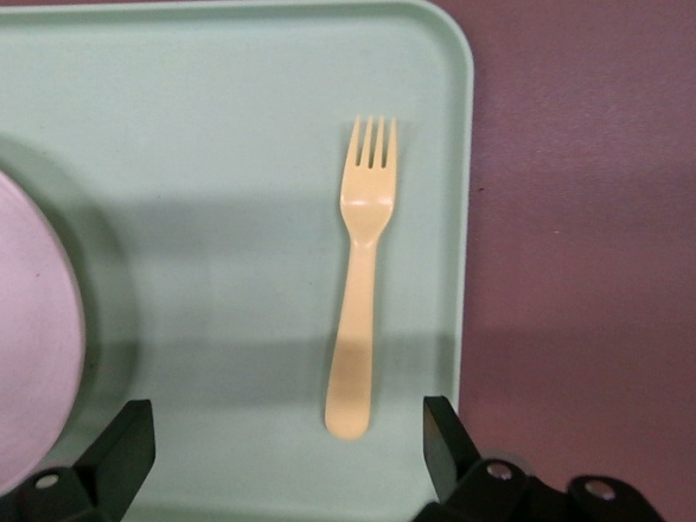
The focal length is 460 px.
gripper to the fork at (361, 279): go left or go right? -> right
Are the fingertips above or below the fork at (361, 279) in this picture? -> below
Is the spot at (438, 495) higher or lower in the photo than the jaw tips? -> lower
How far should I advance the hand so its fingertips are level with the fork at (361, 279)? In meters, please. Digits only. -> 0.060
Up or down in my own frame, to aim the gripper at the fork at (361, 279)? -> up
